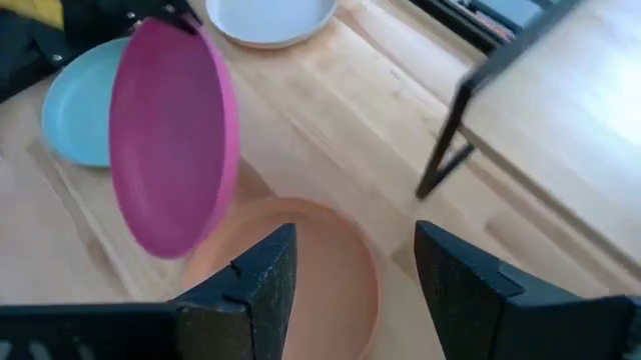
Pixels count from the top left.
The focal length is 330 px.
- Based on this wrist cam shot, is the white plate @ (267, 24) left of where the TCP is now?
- Yes
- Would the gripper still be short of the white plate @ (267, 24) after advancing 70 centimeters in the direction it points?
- No
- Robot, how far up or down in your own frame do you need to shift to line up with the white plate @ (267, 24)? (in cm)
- Looks like 10.1 centimeters up.
